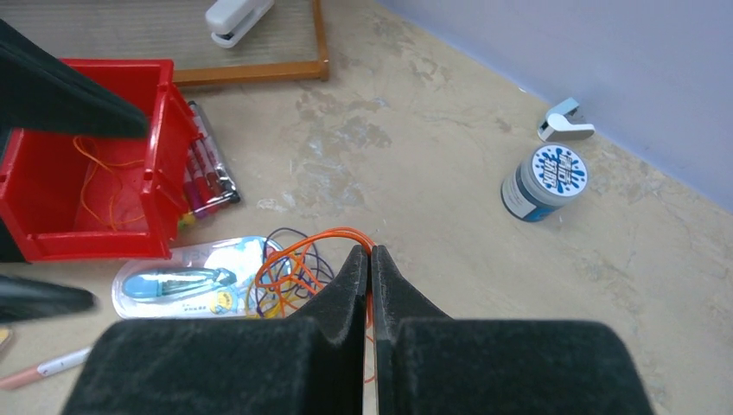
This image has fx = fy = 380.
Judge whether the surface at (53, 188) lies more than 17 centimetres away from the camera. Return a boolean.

true

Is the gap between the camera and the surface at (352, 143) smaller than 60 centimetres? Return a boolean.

true

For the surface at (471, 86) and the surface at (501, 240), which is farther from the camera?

The surface at (471, 86).

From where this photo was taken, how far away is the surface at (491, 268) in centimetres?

Approximately 40.6 centimetres.

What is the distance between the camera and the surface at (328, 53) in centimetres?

It's about 49.0 centimetres away.

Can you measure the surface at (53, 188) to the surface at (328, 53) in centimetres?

Roughly 33.6 centimetres.

